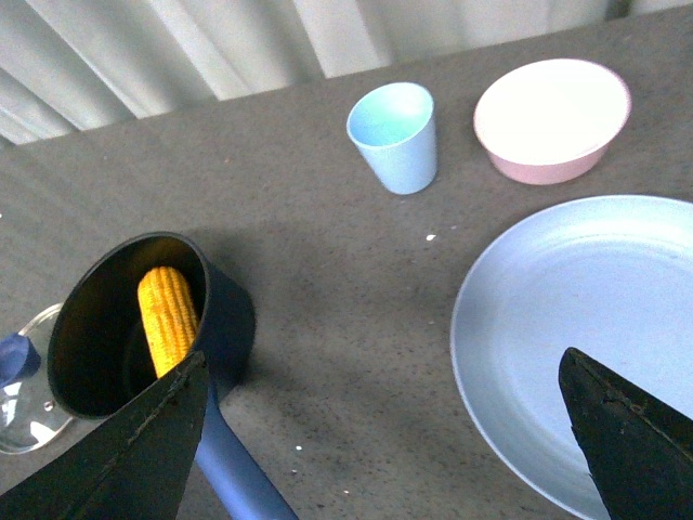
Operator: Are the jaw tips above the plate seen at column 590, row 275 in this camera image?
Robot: No.
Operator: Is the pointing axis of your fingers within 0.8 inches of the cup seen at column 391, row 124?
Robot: No.
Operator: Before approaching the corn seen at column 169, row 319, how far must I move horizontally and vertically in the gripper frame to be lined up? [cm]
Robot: Left: 17.2 centimetres, down: 17.2 centimetres.
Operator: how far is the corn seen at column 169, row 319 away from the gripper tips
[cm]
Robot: 34.3 centimetres.
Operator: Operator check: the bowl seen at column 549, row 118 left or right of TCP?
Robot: Right.
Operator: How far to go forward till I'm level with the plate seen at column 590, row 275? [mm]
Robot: 197 millimetres.
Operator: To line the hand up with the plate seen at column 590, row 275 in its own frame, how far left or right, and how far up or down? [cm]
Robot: Right: 17.3 centimetres, down: 9.7 centimetres.
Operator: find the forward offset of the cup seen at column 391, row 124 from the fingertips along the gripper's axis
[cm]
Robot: 33.8 centimetres.
